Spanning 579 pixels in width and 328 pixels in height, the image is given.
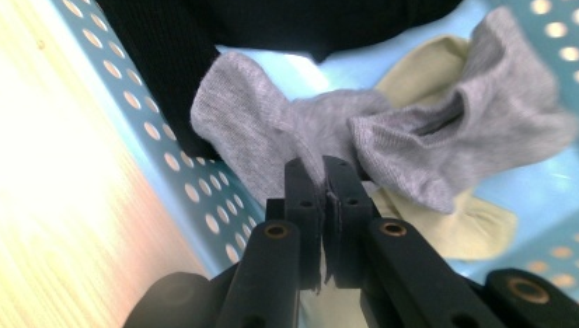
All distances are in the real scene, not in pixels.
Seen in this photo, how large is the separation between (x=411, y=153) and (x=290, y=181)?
0.297ft

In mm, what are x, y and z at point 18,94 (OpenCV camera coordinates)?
(-176, -45, 196)

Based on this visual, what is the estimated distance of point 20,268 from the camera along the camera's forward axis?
200mm

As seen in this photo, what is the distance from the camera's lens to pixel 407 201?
179 millimetres

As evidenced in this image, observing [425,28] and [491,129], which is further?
[425,28]

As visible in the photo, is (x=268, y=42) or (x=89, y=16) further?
(x=268, y=42)

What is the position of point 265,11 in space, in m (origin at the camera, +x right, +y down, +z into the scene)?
(-0.014, -0.090, 0.179)

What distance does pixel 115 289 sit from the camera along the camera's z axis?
0.654ft

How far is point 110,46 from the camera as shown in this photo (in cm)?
13.2

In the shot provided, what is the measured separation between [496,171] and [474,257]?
0.057m

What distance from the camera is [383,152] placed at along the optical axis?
161 mm

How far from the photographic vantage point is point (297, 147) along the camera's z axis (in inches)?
4.51

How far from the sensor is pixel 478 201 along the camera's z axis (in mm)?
184

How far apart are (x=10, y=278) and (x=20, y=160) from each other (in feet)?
0.259

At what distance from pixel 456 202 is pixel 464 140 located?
0.041 metres

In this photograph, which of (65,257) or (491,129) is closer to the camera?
(491,129)

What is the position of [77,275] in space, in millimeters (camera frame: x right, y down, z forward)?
(-140, 74, 200)

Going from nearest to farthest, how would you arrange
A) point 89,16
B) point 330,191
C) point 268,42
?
point 330,191
point 89,16
point 268,42

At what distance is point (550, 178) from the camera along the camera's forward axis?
18.5 centimetres

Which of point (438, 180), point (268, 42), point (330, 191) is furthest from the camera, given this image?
point (268, 42)

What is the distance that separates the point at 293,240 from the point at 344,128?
11.0 centimetres

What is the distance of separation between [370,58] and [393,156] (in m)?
0.066

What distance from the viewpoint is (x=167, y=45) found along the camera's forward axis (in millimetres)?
161
